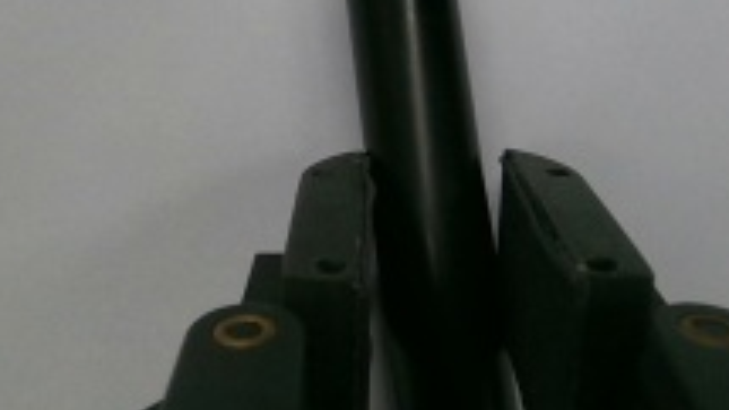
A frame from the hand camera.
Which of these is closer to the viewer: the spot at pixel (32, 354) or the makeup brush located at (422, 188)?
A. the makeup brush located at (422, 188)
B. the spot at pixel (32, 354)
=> A. the makeup brush located at (422, 188)
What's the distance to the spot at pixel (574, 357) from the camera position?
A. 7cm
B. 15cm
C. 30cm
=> A. 7cm
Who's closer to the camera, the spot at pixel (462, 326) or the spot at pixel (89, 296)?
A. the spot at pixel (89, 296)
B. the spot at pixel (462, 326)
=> B. the spot at pixel (462, 326)
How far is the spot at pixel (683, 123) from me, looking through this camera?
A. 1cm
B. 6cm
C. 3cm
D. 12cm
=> D. 12cm
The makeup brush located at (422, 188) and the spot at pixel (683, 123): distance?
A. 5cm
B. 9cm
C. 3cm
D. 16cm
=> A. 5cm
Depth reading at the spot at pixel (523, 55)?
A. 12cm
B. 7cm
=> A. 12cm
